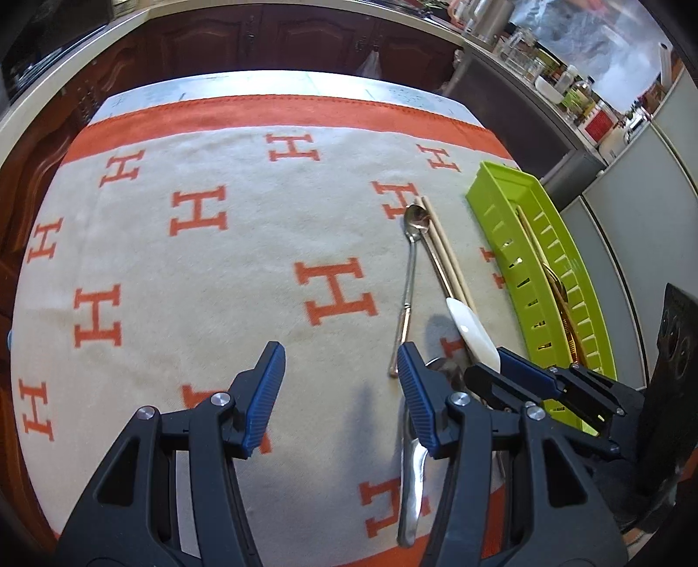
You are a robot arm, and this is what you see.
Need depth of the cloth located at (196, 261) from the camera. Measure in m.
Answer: 0.161 m
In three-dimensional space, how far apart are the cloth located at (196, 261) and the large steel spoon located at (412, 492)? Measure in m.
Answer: 0.203 m
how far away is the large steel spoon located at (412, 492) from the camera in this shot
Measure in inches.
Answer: 4.7 in
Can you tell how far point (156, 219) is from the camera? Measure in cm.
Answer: 16.6 cm
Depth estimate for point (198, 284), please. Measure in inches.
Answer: 6.1 in
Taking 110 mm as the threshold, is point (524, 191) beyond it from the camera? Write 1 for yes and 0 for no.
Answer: 1
